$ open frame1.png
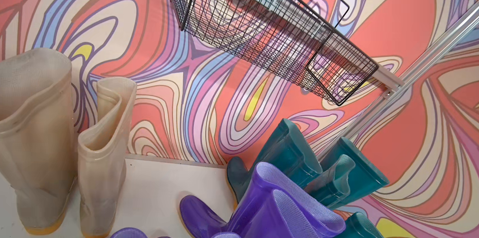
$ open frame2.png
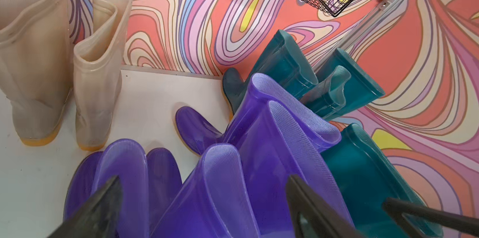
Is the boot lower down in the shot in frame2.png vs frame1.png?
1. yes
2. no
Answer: 2.
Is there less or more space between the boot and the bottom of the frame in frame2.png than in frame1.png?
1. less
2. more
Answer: 2.
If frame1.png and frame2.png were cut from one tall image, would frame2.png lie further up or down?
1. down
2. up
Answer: 1.
